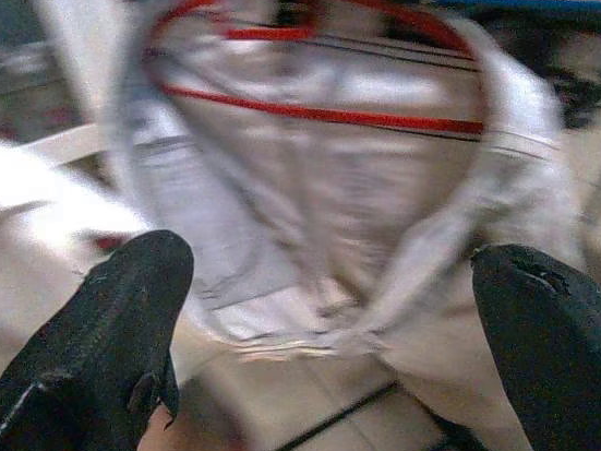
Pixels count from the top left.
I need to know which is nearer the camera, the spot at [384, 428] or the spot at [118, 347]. The spot at [118, 347]
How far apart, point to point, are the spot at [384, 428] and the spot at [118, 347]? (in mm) 899 mm
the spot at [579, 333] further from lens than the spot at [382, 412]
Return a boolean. False
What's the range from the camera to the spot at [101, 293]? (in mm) 70 mm
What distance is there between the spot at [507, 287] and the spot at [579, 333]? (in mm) 20 mm
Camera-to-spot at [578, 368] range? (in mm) 67 mm
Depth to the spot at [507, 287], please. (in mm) 86 mm
